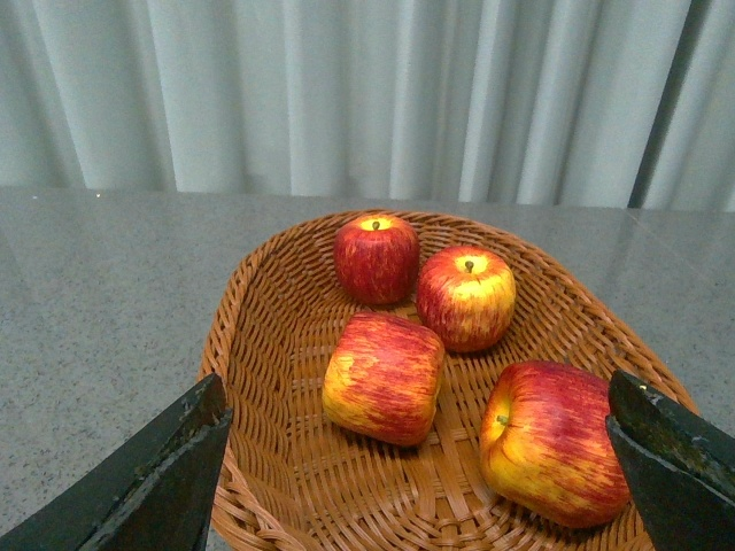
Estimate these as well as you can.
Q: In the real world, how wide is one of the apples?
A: 5.7 cm.
